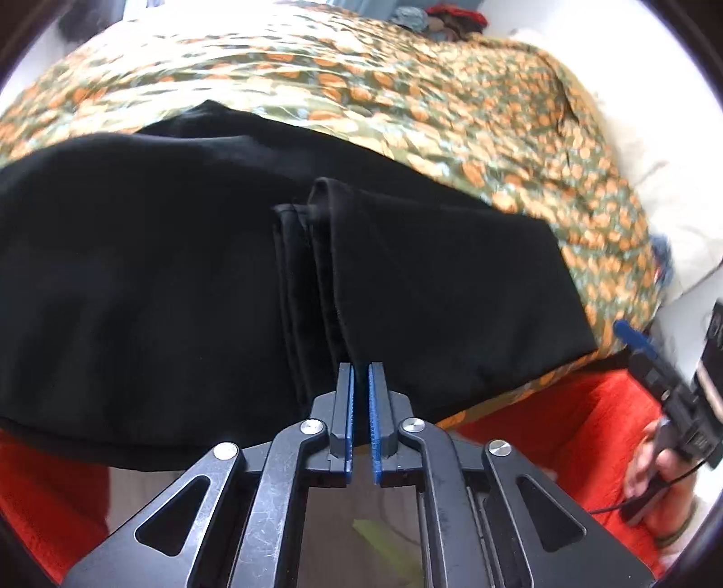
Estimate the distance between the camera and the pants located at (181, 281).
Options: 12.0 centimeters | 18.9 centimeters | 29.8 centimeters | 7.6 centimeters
12.0 centimeters
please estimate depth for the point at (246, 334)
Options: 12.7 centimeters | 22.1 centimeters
12.7 centimeters
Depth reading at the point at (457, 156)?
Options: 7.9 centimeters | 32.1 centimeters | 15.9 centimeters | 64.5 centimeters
32.1 centimeters
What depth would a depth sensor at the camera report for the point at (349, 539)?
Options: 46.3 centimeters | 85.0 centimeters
46.3 centimeters
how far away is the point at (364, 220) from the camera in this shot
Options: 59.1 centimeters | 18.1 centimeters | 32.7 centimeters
18.1 centimeters
